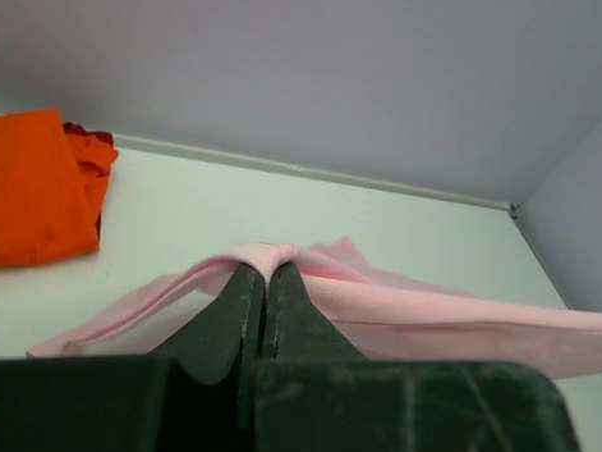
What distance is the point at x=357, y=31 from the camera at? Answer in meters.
roughly 0.731 m
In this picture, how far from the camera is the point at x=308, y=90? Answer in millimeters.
roughly 798 mm
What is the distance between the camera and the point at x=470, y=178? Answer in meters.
roughly 1.040 m
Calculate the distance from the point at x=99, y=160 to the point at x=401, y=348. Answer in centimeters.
roughly 55.6 cm
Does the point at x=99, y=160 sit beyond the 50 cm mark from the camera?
yes
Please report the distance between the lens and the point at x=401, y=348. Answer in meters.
roughly 0.220 m
